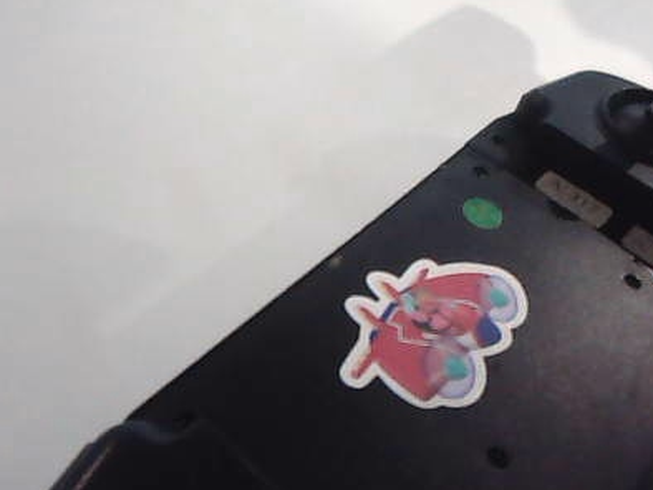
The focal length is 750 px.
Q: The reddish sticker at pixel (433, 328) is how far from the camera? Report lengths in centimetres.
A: 16.4
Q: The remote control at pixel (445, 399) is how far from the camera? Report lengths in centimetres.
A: 15.4
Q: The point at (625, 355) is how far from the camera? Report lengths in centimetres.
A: 17.4
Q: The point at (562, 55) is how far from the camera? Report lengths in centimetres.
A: 29.0
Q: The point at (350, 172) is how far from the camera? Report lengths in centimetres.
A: 22.5
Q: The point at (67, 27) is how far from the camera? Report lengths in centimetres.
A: 22.6
